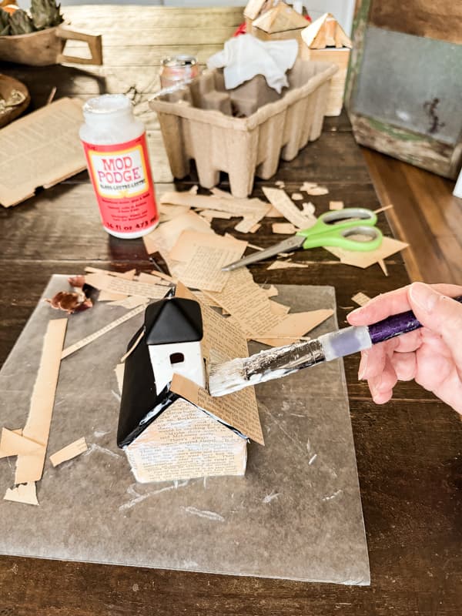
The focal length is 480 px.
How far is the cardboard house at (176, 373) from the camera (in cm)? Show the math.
Endpoints: (181, 287), (181, 481)
Actual size ≈ 15.3 cm
Apparent size = 481 − 287 = 194 px
Distance = focal length × actual size / apparent size = 480 × 15.3 / 194 = 37.9 cm
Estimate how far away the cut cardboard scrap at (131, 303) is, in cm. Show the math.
Endpoints: (108, 304), (149, 299)
Actual size ≈ 5.3 cm
Apparent size = √((149 − 108)² + (304 − 299)²) = 41 px
Distance = focal length × actual size / apparent size = 480 × 5.3 / 41 = 62.0 cm
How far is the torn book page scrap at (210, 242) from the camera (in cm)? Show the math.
Endpoints: (172, 246), (247, 246)
Actual size ≈ 11.2 cm
Apparent size = 247 − 172 = 75 px
Distance = focal length × actual size / apparent size = 480 × 11.2 / 75 = 71.7 cm
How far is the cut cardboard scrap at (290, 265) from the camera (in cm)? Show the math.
Endpoints: (267, 267), (308, 265)
Actual size ≈ 5.8 cm
Apparent size = √((308 − 267)² + (267 − 265)²) = 41 px
Distance = focal length × actual size / apparent size = 480 × 5.8 / 41 = 67.9 cm
